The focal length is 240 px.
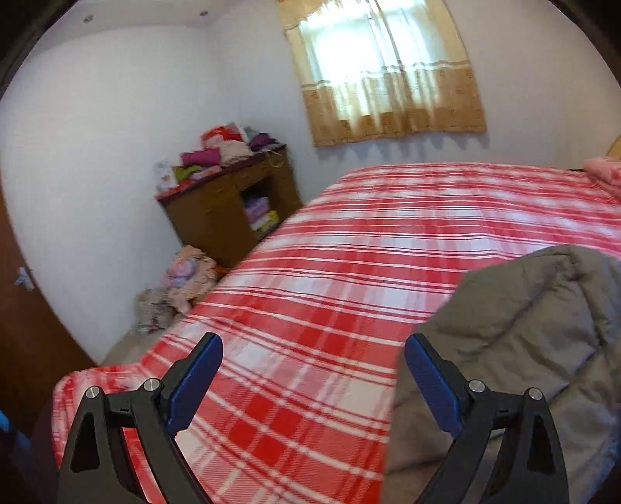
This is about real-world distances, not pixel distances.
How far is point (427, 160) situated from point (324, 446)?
6.971 feet

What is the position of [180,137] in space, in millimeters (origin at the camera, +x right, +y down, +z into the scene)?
(-1175, -1178, 1680)

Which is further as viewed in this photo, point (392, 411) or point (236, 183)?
point (236, 183)

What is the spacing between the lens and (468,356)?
0.716ft

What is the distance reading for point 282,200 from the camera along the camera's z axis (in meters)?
2.165

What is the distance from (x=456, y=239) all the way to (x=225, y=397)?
50.9 centimetres

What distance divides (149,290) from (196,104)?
1.800 m

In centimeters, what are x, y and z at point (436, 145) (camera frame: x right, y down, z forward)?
(105.3, -102.6, 161.2)

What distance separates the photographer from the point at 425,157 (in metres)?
1.718

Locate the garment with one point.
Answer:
(524,330)

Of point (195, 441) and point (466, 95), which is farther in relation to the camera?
point (466, 95)

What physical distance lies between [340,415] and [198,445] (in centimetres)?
18.6

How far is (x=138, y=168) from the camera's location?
1394mm

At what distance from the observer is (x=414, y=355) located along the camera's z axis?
0.101 metres

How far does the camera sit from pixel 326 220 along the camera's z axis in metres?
0.687

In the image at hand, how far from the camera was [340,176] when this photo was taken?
7.062 ft

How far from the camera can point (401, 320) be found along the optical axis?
0.319 m

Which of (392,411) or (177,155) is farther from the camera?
(177,155)
